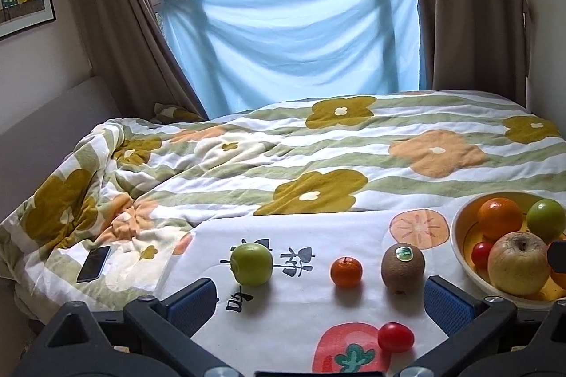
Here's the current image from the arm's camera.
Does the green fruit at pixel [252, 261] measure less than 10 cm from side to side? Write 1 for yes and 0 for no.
1
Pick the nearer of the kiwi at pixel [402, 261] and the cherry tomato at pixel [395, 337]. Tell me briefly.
The cherry tomato, it seems.
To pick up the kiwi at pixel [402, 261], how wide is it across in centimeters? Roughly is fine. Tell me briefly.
Around 5 cm, I'd say.
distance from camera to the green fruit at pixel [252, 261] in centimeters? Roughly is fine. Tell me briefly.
About 38 cm.
